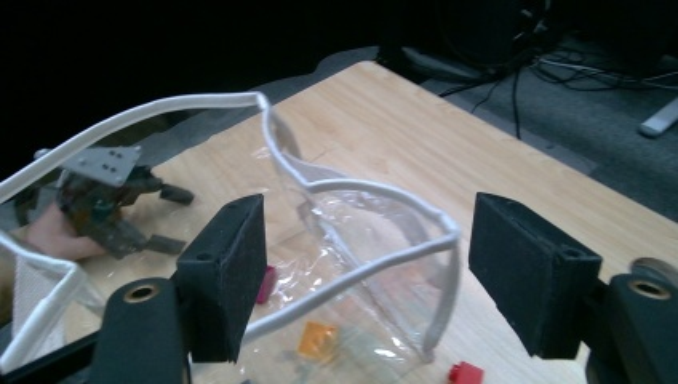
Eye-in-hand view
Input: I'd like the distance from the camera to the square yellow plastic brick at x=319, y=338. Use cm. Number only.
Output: 32.2
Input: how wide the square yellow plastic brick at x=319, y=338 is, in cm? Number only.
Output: 3.1
